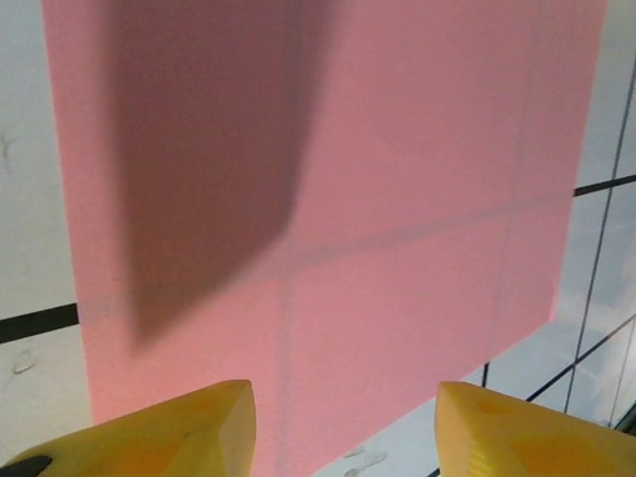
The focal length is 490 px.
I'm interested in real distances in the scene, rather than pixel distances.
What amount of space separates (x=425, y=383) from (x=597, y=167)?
0.438 ft

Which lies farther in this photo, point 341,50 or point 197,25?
point 341,50

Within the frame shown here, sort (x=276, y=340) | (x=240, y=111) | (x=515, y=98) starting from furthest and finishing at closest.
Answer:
(x=515, y=98) > (x=276, y=340) > (x=240, y=111)

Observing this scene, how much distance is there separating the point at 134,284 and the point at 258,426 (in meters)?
0.05

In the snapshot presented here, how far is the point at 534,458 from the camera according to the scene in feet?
0.23

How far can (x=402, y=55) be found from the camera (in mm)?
118

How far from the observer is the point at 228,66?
0.09 meters

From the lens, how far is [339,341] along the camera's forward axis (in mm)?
131

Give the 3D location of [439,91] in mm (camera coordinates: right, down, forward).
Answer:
(33, -40, 131)

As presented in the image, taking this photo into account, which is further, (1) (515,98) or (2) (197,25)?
(1) (515,98)

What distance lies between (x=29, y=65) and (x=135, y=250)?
0.109ft

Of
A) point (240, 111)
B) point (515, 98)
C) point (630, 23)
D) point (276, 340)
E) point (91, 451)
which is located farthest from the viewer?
point (630, 23)

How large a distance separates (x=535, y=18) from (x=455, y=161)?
5.6 centimetres

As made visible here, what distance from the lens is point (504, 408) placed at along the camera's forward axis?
0.252 ft

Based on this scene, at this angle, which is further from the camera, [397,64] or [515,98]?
[515,98]

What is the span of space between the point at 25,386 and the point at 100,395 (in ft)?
0.04

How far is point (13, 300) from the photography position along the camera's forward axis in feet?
0.25

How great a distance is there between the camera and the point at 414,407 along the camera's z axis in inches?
6.50

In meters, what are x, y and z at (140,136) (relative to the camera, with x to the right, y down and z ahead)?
(-0.030, -0.017, 0.083)

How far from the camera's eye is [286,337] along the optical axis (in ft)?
0.39

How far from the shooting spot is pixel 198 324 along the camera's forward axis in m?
0.10

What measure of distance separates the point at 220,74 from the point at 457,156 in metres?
0.08

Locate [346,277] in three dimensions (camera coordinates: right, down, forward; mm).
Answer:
(7, 10, 126)
